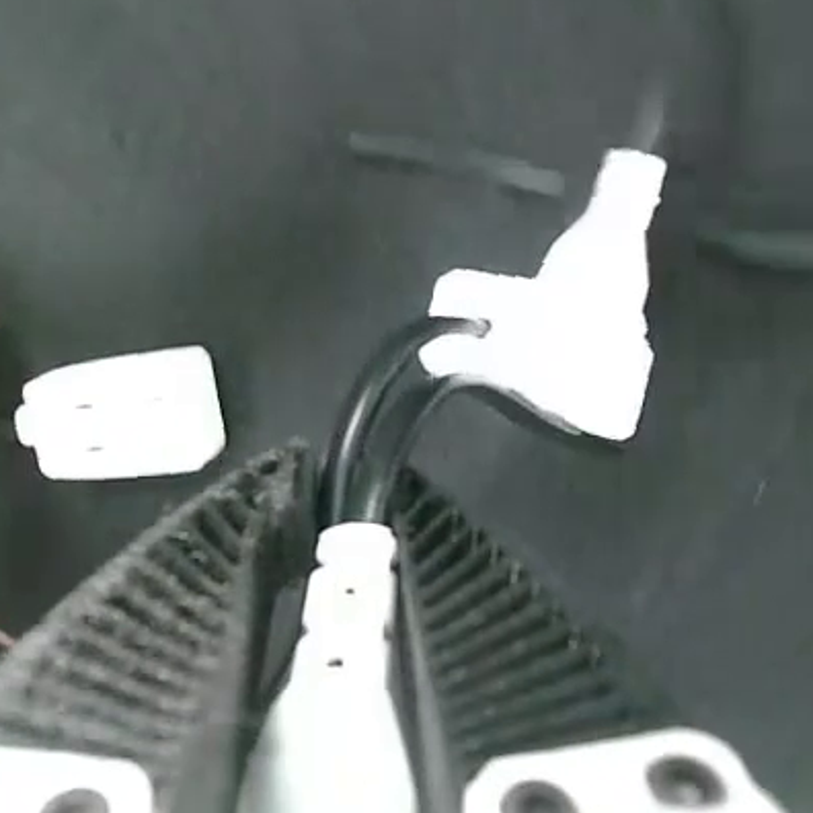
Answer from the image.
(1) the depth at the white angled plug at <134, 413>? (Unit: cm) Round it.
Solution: I'd estimate 25cm.
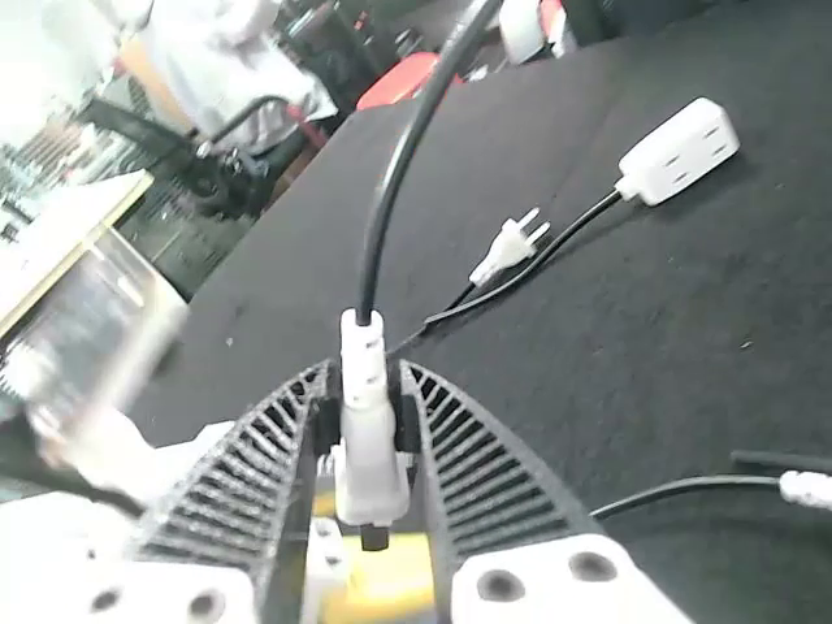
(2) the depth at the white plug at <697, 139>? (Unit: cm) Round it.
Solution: I'd estimate 29cm.
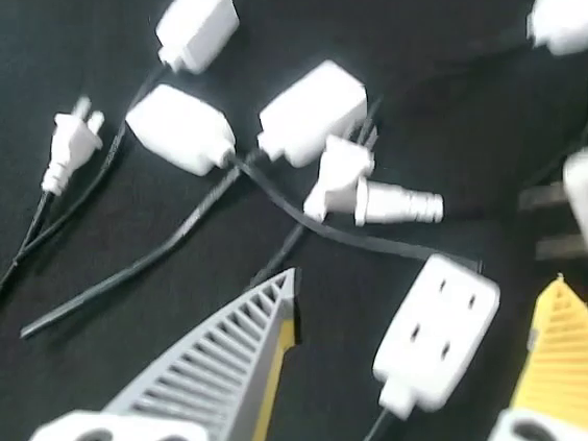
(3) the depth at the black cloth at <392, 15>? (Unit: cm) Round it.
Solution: I'd estimate 29cm.
